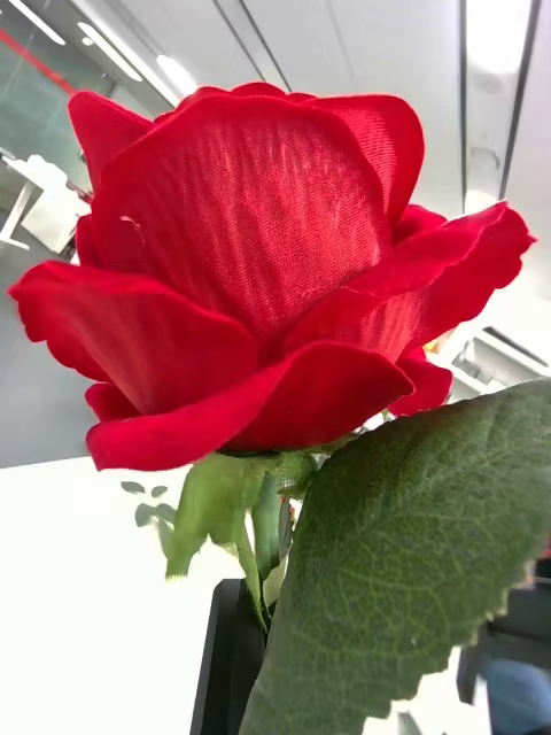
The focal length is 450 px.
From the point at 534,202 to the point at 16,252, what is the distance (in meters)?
4.785

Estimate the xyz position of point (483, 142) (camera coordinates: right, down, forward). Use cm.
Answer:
(150.5, -160.7, 318.4)

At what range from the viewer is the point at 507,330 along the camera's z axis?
197.63 inches

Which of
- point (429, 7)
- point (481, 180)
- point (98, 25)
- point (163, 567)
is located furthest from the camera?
point (98, 25)

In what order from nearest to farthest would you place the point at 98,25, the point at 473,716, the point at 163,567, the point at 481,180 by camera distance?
the point at 163,567 → the point at 473,716 → the point at 481,180 → the point at 98,25

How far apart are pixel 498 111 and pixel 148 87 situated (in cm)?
443.0

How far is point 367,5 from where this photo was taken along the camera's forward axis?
261.1 centimetres

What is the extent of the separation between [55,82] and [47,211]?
160.5cm

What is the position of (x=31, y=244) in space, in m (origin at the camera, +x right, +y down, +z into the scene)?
(-2.760, -1.417, 5.111)

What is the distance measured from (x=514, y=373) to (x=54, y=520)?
5.051m

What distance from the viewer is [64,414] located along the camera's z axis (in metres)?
2.403

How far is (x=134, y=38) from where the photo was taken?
479.6cm

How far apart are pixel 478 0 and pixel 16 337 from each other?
3203 mm

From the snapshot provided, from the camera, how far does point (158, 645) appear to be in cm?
49.5

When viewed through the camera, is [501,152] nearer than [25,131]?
Yes

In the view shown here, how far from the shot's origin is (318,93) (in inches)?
151.97

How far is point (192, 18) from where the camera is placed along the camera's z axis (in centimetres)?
381.6

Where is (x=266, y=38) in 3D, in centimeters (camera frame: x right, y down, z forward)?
(-4.8, -259.7, 350.8)

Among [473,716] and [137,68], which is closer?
[473,716]

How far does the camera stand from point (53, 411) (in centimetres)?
236.0

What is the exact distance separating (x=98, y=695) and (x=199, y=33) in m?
4.895

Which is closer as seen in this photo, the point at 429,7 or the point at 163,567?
the point at 163,567

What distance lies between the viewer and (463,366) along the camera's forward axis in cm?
494.9
